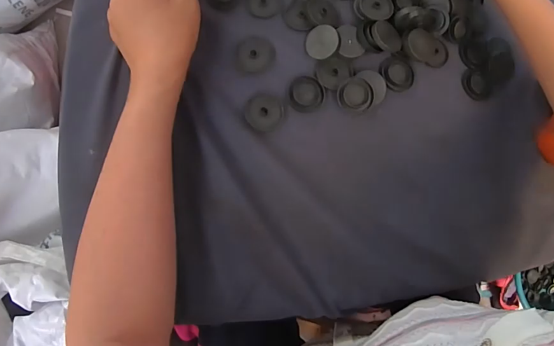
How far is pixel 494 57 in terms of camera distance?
359 mm

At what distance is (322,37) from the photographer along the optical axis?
337 millimetres

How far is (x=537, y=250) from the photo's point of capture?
1.127 feet

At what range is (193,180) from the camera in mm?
327

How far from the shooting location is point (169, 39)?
0.929ft

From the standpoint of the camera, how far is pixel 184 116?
332 mm

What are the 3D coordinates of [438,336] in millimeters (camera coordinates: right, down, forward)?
(115, 123, 253)

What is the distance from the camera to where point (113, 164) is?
11.02 inches

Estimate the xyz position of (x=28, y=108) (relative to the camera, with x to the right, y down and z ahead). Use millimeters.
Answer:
(-466, -110, 615)

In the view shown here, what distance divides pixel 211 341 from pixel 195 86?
0.26m

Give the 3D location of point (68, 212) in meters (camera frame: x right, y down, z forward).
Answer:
(-0.192, 0.038, 0.320)

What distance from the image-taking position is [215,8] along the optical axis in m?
0.35

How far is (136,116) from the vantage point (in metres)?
0.28
